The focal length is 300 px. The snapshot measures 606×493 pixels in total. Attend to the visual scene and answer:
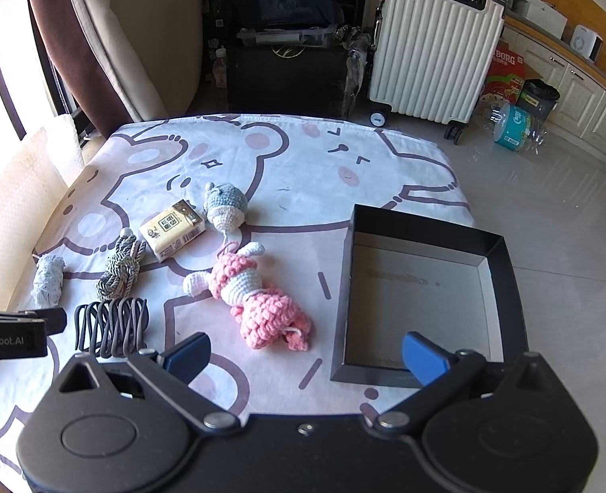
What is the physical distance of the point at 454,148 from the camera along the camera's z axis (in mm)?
851

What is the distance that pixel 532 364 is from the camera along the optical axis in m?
0.064

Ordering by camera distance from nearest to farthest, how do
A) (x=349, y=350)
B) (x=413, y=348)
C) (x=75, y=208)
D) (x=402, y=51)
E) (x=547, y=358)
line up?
1. (x=413, y=348)
2. (x=349, y=350)
3. (x=75, y=208)
4. (x=547, y=358)
5. (x=402, y=51)

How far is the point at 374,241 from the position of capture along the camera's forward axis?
0.359m

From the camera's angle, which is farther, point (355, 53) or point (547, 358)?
point (355, 53)

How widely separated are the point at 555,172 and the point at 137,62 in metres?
1.448

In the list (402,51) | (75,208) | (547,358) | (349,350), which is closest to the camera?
(349,350)

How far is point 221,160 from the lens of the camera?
1.540 ft

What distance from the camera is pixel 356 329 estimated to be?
0.303 meters

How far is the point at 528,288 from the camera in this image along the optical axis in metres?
0.551

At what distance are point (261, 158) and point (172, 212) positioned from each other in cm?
18.1

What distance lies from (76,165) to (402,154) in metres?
0.648

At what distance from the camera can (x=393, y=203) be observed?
425mm

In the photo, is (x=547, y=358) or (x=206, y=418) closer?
(x=206, y=418)

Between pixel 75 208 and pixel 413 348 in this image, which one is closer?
pixel 413 348

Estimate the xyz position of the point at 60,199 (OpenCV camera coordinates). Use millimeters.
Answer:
(-478, -99, 438)

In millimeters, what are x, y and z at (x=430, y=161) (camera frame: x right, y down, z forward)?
(232, -158, 499)

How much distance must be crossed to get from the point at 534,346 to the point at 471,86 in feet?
2.445

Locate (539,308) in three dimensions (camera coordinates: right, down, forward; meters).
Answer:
(0.553, 0.136, 0.523)

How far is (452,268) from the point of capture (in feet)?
1.170

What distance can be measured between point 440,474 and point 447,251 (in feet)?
1.165

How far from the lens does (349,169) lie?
1.532 ft

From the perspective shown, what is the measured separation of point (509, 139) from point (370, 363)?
1.035 meters
